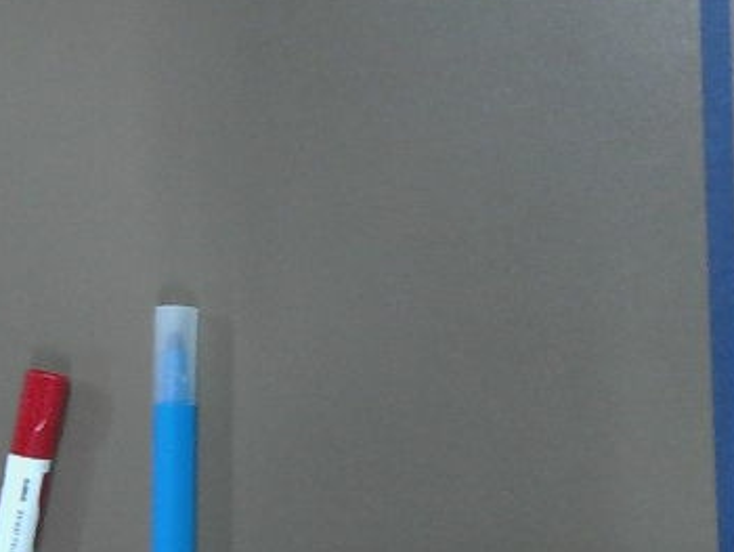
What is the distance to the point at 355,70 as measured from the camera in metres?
0.358

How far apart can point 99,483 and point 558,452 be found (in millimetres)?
168

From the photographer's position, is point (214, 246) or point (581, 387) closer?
point (581, 387)

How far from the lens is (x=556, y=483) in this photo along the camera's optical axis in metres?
0.322

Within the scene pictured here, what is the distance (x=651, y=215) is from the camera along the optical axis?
0.327 m

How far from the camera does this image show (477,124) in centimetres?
34.5

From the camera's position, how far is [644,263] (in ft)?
1.068

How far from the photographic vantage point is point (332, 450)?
340 millimetres

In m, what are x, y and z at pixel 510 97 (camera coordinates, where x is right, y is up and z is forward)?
(0.051, 0.063, 0.344)

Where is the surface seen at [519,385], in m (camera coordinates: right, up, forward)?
(0.052, -0.038, 0.329)

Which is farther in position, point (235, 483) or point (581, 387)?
point (235, 483)

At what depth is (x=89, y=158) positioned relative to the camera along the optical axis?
37.6cm

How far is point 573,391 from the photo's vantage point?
0.325 meters

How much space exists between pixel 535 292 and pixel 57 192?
0.185 metres

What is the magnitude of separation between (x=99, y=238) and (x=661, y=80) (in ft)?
0.695

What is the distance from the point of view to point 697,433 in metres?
0.314

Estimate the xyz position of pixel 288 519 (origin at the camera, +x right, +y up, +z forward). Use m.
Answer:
(-0.028, -0.086, 0.341)

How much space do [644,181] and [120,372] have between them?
0.201 m

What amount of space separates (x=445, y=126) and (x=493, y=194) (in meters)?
0.030

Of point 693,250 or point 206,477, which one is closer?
point 693,250

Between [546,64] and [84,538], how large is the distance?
0.785 ft
